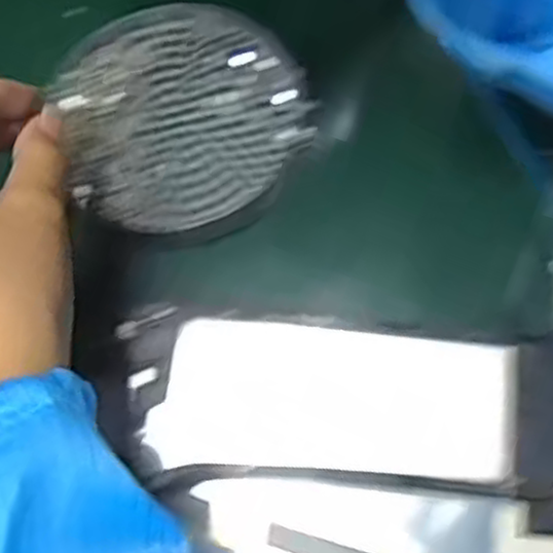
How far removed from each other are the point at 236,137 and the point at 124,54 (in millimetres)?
72

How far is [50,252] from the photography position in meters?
0.252

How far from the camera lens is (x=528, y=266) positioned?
35.5 cm

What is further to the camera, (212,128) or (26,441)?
(212,128)

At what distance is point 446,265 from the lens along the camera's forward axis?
360mm

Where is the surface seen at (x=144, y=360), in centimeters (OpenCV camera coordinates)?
(-5.3, 3.4, 33.0)

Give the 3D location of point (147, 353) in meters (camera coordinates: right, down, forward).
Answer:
(-0.052, 0.031, 0.331)

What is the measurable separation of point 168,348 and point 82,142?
0.353ft

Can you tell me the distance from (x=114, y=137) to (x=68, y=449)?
198mm

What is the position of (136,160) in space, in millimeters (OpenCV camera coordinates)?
(-64, -53, 369)

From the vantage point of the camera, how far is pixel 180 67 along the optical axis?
0.387 m

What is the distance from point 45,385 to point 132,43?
22.2 cm

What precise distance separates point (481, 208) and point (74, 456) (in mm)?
222

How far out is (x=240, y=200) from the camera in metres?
0.360

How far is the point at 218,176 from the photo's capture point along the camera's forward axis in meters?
0.366

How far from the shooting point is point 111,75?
0.387 metres

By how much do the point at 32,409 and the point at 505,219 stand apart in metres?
0.229

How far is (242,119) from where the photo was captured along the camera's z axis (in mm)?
375

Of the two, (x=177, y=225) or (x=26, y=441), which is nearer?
(x=26, y=441)

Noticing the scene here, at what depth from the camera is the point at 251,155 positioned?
0.368m
